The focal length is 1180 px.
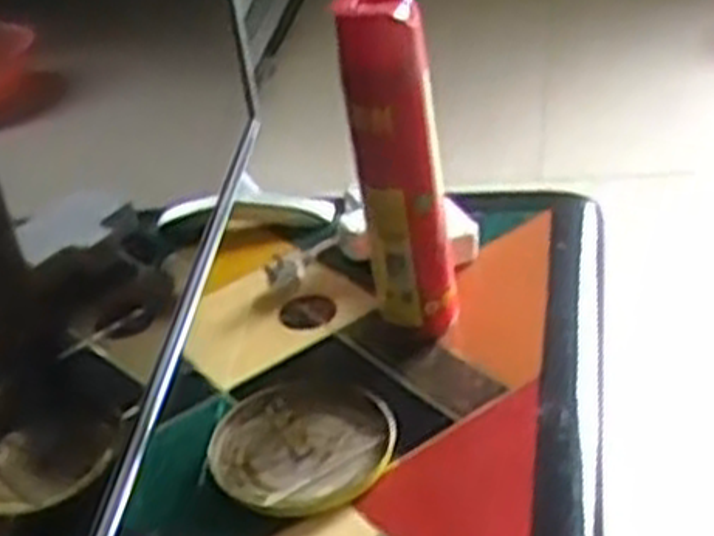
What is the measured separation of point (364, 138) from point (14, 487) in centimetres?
37.9

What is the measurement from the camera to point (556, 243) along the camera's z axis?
1095mm

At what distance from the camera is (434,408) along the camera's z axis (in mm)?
933

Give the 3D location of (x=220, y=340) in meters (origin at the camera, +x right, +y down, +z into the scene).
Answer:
(-0.121, 0.064, 1.047)

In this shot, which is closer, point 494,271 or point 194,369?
point 194,369

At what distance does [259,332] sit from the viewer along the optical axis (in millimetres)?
1052

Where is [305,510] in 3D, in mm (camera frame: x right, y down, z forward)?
(-37, 174, 844)

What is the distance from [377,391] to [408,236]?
0.125 m

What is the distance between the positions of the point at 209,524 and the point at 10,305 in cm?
32.4

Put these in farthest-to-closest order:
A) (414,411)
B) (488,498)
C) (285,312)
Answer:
(285,312) → (414,411) → (488,498)

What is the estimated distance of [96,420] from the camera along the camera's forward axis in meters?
0.968

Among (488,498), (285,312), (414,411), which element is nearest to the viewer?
(488,498)

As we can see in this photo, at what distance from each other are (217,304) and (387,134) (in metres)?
0.282

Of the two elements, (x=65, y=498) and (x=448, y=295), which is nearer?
(x=65, y=498)

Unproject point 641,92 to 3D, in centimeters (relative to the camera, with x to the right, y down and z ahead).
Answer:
(50.9, -31.3, 212.6)

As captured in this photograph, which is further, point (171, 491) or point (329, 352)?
point (329, 352)

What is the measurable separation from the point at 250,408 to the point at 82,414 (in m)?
0.151

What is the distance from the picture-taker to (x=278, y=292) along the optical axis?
1.080 m

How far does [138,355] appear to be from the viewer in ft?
3.375

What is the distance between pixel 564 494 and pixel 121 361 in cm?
41.4

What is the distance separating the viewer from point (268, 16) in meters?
2.677

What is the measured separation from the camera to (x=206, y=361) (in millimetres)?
1038

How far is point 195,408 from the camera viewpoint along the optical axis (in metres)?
0.968
